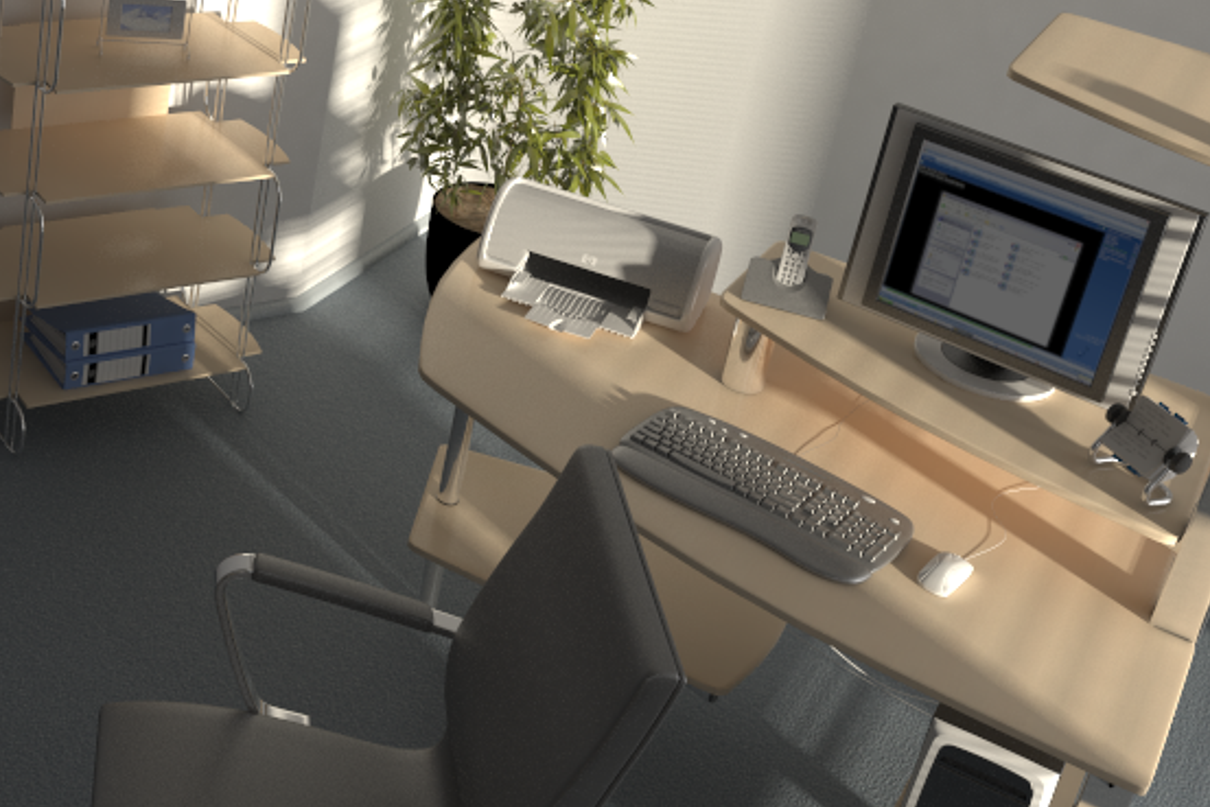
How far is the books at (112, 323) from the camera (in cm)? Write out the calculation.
Opposite edges: (37, 337), (194, 313)
Actual span ≈ 36.5 cm
Span in pixels = √((194 − 37)² + (337 − 313)²) = 159 px
Focal length ≈ 1940 px
Depth = focal length × actual span ÷ span in pixels = 1940 × 36.5 ÷ 159 = 445.3 cm
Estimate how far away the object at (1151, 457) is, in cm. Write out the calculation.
Opposite edges: (1107, 409), (1195, 458)
Actual span ≈ 15.8 cm
Span in pixels = √((1195 − 1107)² + (458 − 409)²) = 101 px
Depth = focal length × actual span ÷ span in pixels = 1940 × 15.8 ÷ 101 = 303.5 cm
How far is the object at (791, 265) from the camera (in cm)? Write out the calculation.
Opposite edges: (797, 214), (797, 315)
Actual span ≈ 18.0 cm
Span in pixels = 315 − 214 = 101 px
Depth = focal length × actual span ÷ span in pixels = 1940 × 18.0 ÷ 101 = 345.7 cm
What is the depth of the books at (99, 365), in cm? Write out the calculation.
Opposite edges: (34, 352), (194, 347)
Actual span ≈ 36.8 cm
Span in pixels = √((194 − 34)² + (352 − 347)²) = 160 px
Depth = focal length × actual span ÷ span in pixels = 1940 × 36.8 ÷ 160 = 446.2 cm
